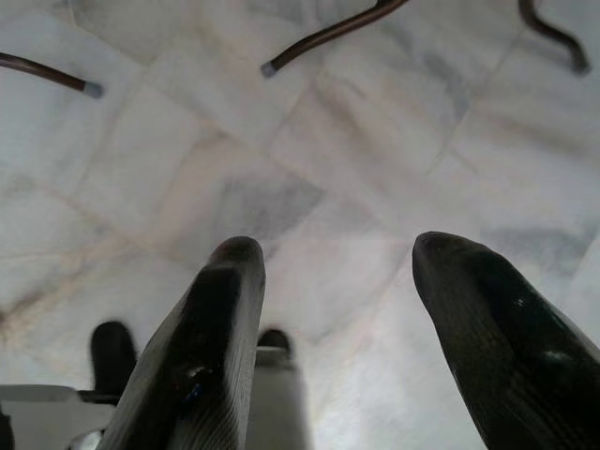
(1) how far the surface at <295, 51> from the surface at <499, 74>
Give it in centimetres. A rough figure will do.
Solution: approx. 46cm
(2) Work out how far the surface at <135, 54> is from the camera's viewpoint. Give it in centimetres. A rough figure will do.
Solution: approx. 72cm
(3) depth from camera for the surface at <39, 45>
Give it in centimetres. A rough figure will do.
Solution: approx. 73cm
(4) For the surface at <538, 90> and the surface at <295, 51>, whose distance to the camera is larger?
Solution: the surface at <538, 90>
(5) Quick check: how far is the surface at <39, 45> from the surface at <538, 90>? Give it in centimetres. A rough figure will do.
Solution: approx. 103cm
